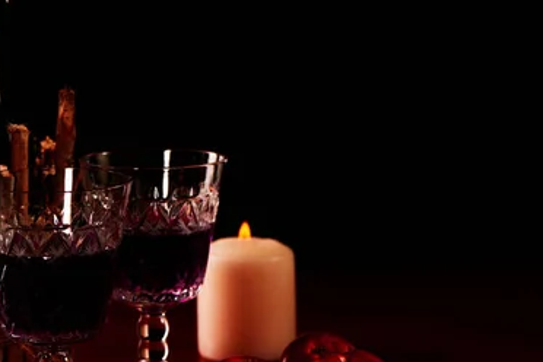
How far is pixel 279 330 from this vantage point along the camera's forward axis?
2425mm

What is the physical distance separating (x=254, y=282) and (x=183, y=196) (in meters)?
0.33

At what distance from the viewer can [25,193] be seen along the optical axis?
1913mm

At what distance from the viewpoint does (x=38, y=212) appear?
1.93 m

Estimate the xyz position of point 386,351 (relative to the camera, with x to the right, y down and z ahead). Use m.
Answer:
(0.17, 0.25, 2.43)

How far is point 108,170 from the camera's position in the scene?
2.06 meters

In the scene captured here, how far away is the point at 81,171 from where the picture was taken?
2087 millimetres

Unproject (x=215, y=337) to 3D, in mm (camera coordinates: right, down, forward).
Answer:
(-82, 230, 2402)

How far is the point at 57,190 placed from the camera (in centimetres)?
211

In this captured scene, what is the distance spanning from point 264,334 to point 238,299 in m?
0.07

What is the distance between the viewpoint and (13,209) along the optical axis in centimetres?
191

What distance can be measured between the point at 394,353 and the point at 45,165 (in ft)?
2.04

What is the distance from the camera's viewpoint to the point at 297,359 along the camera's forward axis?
84.1 inches

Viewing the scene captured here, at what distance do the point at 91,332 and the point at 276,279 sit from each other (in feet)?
1.70

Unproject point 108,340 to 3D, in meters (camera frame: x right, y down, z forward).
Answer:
(-0.25, 0.24, 2.47)

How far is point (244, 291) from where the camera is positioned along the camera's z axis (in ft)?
7.89

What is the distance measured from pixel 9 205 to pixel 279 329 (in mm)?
633
